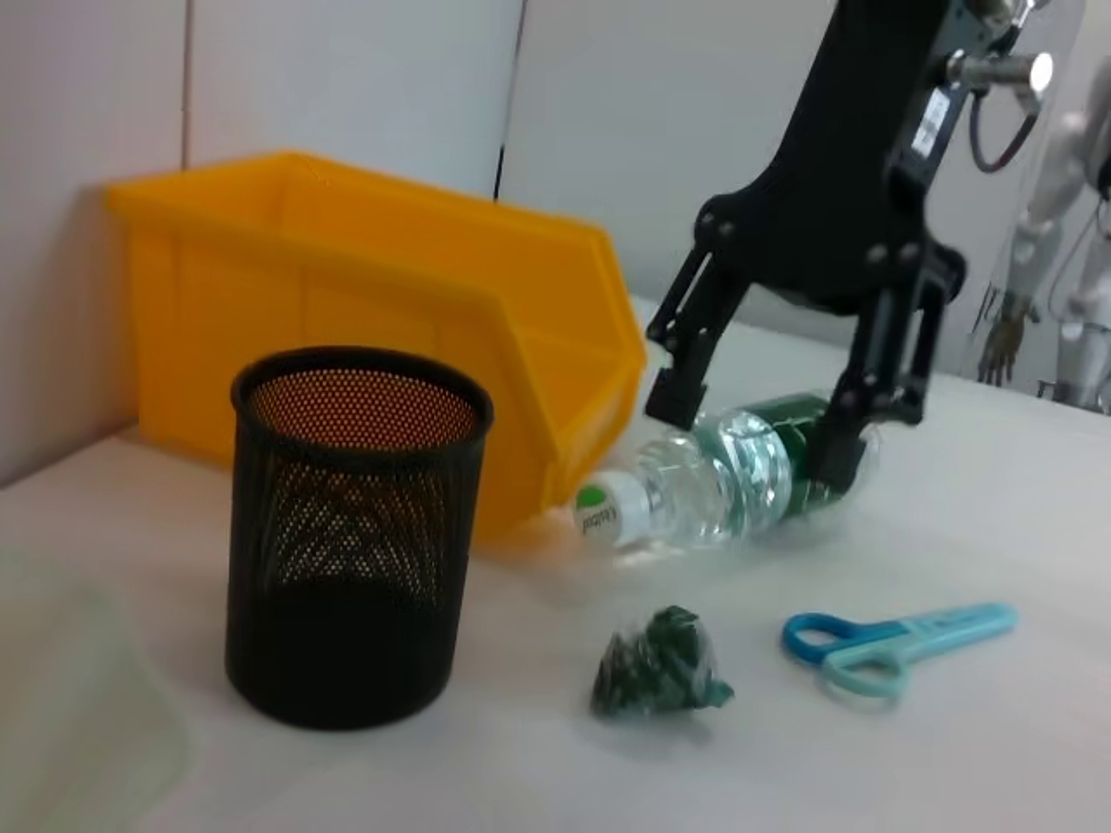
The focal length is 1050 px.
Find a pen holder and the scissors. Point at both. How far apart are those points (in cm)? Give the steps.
Pen holder: at (356, 528), depth ≈ 31.5 cm
Scissors: at (894, 637), depth ≈ 43.2 cm
Offset across the image ≈ 20.6 cm
Depth offset = 43.2 - 31.5 = 11.7 cm
Total distance = √(offset across the image² + depth offset²) = √(20.6² + 11.7²) = 23.7 cm
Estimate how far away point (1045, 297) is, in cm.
205.1
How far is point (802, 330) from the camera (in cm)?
86.0
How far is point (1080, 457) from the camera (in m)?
0.675
